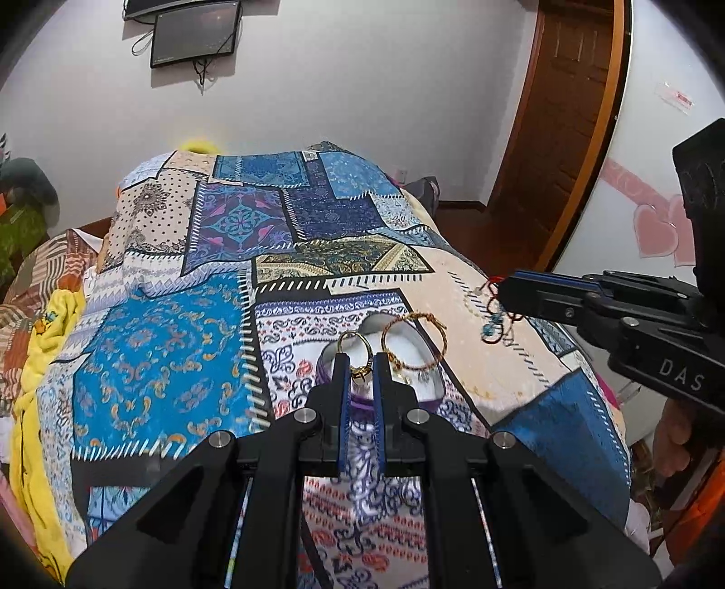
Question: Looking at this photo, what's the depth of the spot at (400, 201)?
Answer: 68.1 cm

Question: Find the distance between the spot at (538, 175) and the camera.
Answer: 150.1 cm

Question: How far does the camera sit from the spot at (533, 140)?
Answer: 145.9 cm

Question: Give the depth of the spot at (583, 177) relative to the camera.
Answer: 77.7 cm

